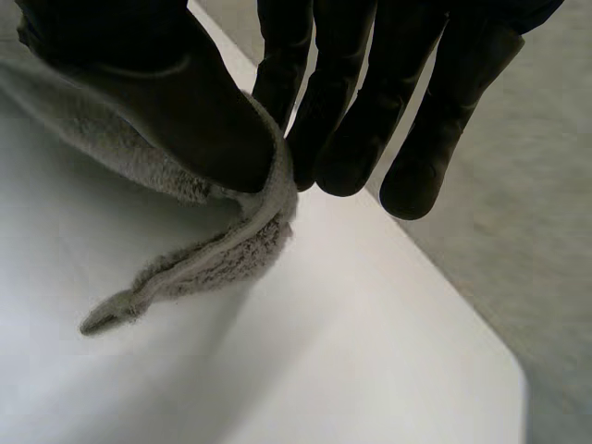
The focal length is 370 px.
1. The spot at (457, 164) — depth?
62.3 cm
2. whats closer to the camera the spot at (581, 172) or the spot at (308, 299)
the spot at (308, 299)
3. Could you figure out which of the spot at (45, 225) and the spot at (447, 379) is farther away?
the spot at (447, 379)
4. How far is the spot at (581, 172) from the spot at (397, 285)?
31.6 cm
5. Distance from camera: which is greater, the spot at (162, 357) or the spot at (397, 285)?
the spot at (397, 285)
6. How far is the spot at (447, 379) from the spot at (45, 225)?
52.8 cm
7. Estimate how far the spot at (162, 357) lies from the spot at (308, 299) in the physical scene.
19.3 cm
